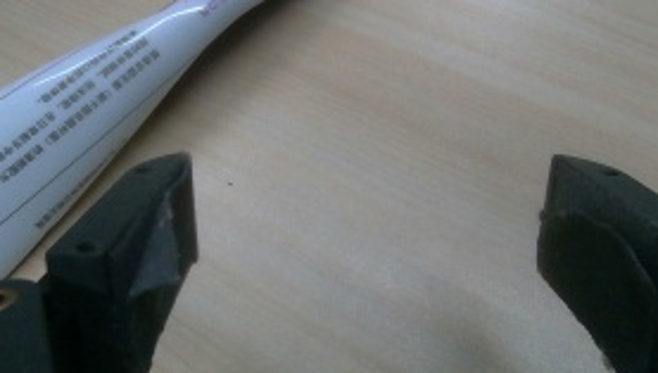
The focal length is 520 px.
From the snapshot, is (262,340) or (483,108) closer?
(262,340)

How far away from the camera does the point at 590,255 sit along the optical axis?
0.085 m

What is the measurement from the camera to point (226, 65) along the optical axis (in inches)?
6.73

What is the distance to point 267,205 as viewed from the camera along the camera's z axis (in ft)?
0.485

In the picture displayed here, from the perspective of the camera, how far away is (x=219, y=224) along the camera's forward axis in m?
0.146

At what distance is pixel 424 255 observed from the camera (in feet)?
0.460

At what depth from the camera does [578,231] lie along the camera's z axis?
0.088m

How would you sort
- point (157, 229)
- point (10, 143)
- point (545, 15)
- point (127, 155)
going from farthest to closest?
point (545, 15), point (127, 155), point (10, 143), point (157, 229)

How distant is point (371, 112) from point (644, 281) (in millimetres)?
100

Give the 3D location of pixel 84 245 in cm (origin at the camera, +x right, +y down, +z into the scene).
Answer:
(-3.1, 0.8, 6.6)

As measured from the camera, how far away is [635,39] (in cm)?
17.3

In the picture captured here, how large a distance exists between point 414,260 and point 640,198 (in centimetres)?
6.8

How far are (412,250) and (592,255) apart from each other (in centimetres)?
6.0

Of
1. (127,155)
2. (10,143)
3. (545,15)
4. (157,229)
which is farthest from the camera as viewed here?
(545,15)

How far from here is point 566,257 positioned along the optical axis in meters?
0.092

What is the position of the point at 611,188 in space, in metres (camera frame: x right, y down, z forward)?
(0.044, 0.000, 0.081)

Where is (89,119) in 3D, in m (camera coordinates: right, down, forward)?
(-0.063, -0.017, 0.133)

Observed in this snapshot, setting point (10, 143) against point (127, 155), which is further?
point (127, 155)

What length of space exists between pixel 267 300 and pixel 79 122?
0.067 metres

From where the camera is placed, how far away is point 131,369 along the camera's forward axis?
6.9 cm

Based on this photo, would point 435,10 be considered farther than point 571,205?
Yes

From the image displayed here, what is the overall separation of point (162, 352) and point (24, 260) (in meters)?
0.048

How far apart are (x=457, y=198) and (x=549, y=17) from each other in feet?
0.264
